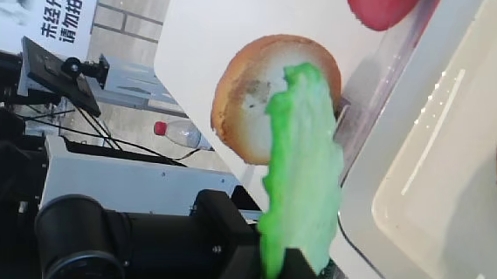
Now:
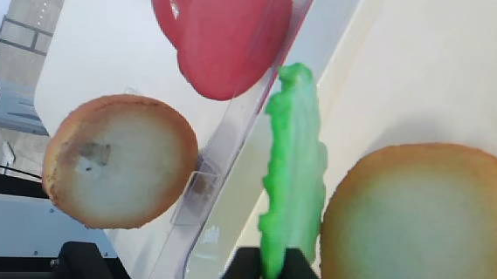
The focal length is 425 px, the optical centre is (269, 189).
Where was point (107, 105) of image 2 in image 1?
[268, 44]
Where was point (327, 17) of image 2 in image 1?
out of view
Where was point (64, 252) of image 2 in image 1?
[199, 199]
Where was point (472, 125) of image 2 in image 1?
out of view
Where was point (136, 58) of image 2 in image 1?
[262, 12]
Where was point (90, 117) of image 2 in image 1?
[255, 56]
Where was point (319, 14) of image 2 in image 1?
out of view
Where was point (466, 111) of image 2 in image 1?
out of view
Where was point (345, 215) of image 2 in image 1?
out of view
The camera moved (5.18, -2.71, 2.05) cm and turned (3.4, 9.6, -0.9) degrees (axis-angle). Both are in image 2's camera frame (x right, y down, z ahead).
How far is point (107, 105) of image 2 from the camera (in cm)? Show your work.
Match in image 1: (268, 44)
Lens distortion: small
Without the rotation = (268, 44) rotated by (-3.4, -9.6, 0.9) degrees = (199, 69)
Shift in x = 199 - 107 = 92 px
Pixels from centre = 199 - 269 = -70 px
Depth = (focal length × move right - pixels from centre × move ahead) / shift = (425 × 5.18 - (-70) × 2.05) / 92 = (2201.5 - (-143.5)) / 92 = 2345 / 92 = 25.5 cm
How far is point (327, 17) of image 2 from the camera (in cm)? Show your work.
Match in image 1: out of view, so can't triangulate
Depth ≈ 23.5 cm
